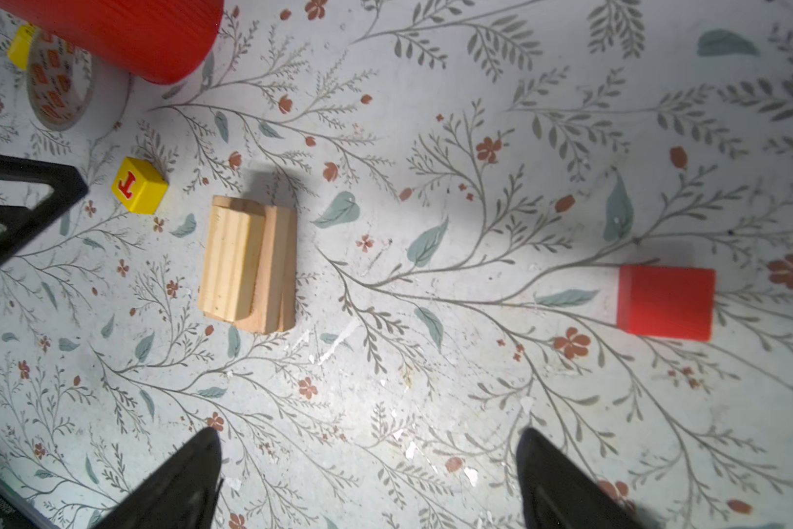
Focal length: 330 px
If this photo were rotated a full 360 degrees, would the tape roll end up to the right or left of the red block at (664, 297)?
Left.
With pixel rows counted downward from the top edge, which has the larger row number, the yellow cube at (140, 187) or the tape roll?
The yellow cube.
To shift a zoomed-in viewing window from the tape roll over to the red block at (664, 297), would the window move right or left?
Right.
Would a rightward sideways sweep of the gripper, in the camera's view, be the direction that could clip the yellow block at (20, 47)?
No.
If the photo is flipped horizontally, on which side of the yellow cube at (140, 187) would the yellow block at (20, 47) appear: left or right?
Right.
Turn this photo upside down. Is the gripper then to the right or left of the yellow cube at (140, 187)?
Left.
